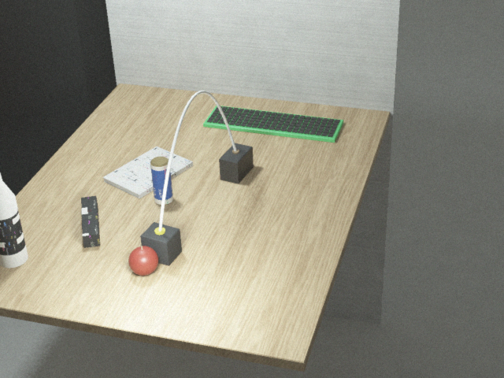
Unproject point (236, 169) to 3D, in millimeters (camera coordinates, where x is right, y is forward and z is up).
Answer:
(-44, 2549, 55)

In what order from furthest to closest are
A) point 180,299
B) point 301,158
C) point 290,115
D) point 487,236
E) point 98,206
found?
point 487,236
point 290,115
point 301,158
point 98,206
point 180,299

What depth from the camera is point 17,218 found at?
223.3cm

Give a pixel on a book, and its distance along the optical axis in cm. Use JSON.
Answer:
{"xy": [139, 172], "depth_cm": 262.0}

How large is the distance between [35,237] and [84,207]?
15.3 cm

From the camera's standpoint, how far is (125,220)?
2.44 metres

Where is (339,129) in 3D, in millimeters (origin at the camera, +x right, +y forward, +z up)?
(278, 2806, 188)

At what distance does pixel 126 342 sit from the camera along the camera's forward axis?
3.38m

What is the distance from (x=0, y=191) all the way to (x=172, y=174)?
1.907 ft

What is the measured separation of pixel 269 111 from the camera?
2914 millimetres

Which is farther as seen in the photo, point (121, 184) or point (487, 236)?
point (487, 236)

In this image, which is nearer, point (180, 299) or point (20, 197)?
point (180, 299)

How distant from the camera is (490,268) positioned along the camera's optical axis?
3676 mm

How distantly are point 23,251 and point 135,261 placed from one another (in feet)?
1.02

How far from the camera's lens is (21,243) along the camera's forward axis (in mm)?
2268

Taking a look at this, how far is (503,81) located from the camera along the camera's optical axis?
5.10m

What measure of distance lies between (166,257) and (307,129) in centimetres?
76.5

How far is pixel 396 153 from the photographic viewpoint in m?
4.47

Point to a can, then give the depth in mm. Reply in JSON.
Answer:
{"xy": [159, 179], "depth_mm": 2446}
